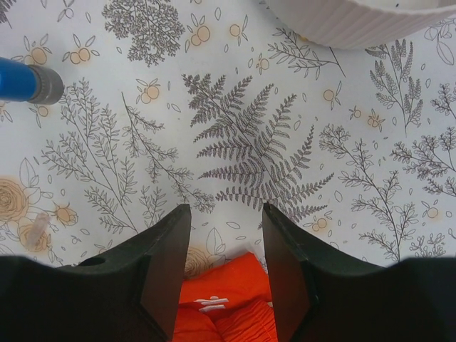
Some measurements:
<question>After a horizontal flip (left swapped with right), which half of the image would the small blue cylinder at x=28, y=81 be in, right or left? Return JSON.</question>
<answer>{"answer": "right"}</answer>
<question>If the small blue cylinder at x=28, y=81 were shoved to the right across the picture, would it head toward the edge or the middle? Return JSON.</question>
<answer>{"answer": "the middle"}</answer>
